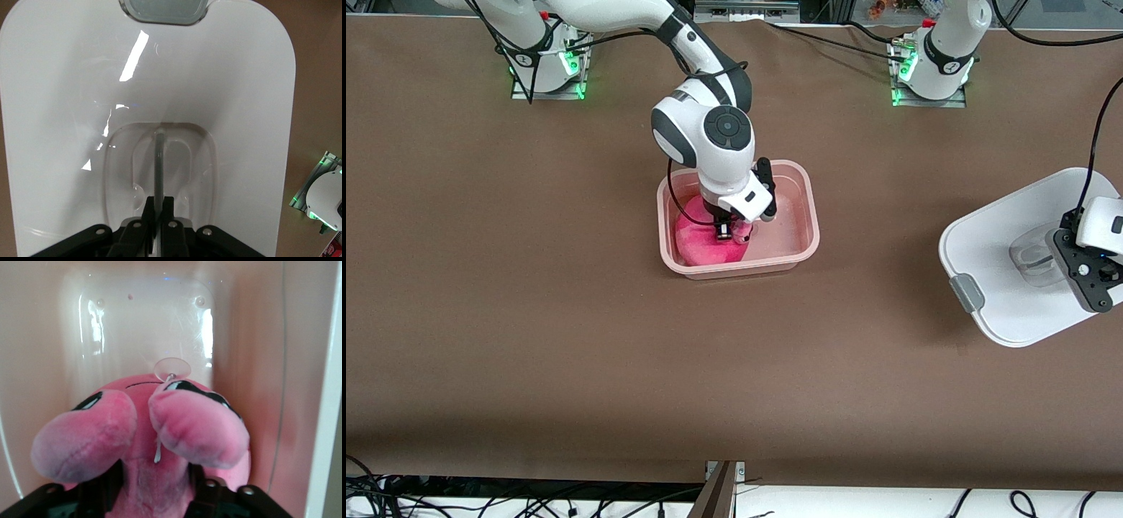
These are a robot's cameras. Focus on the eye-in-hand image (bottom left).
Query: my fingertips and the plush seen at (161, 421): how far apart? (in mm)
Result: Around 63 millimetres.
